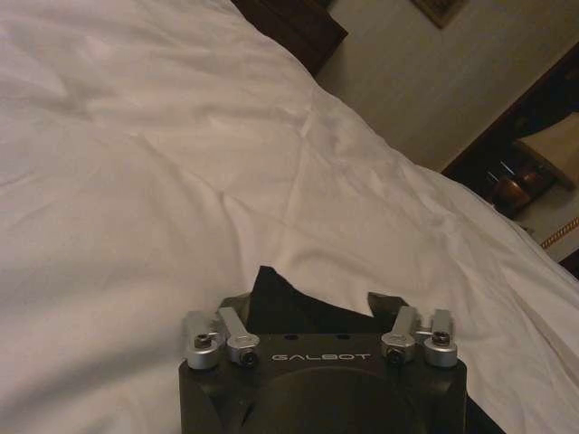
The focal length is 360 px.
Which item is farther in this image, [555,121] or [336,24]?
[555,121]

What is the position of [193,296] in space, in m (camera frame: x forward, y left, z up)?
(0.170, 0.047, -0.036)

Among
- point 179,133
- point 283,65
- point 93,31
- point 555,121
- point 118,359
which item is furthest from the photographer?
point 555,121

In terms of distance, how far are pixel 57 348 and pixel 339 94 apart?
3.322m

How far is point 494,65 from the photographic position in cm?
301.7

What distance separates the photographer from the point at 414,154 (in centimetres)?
340.6

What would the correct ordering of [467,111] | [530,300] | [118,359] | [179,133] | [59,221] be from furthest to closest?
[467,111], [530,300], [179,133], [59,221], [118,359]

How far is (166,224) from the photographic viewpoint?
0.191 meters

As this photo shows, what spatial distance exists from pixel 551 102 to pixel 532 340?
309.4cm

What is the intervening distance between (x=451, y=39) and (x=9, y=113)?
136.01 inches

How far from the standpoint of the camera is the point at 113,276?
0.151 metres

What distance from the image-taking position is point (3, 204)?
0.468 feet

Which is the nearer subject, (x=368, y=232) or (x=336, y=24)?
(x=368, y=232)

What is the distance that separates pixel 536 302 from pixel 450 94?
9.401 feet

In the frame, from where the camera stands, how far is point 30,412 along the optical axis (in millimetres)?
105

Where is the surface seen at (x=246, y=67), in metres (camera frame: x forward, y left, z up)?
(0.622, 0.078, 0.270)

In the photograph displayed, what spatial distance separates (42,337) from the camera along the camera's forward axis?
12.0cm

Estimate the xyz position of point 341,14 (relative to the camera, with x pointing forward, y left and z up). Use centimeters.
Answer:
(289.5, -41.0, 169.1)

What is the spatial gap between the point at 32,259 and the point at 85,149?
3.17 inches

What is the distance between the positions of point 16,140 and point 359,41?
3253 mm

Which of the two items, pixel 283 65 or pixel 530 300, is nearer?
pixel 530 300

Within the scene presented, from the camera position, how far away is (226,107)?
16.11 inches

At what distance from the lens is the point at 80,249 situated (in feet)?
0.492
